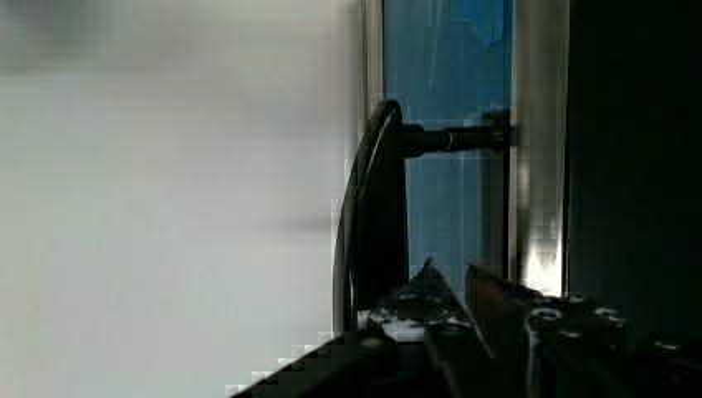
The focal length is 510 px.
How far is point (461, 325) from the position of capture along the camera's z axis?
115 millimetres

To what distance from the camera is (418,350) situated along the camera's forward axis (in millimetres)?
109

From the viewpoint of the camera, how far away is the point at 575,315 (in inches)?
4.82

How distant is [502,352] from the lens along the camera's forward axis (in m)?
0.128

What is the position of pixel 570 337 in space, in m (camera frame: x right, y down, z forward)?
(0.045, 0.031, 0.110)

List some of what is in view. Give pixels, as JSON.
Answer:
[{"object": "handle", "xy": [373, 216]}]

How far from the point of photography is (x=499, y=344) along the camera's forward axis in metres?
0.130

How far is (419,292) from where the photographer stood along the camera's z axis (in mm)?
138

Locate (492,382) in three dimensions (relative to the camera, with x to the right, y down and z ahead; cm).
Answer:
(2.2, 3.1, 8.4)

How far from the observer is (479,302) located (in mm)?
147

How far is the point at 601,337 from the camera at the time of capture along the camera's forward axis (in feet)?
0.363
